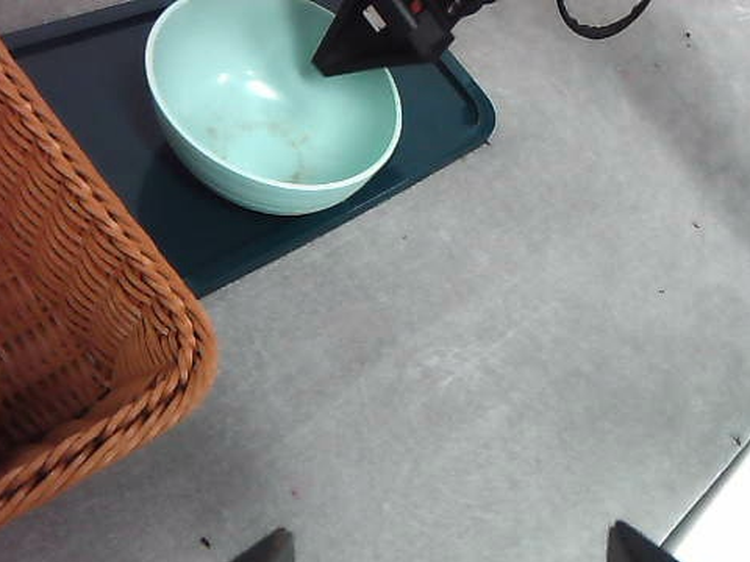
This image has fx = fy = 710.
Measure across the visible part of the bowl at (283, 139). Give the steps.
Actual size ≈ 12.1 cm
Edges: (155, 107), (400, 107)
Apparent size = 400 − 155 = 245 px
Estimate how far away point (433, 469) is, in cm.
36.2
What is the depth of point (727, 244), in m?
0.519
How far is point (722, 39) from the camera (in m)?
0.617
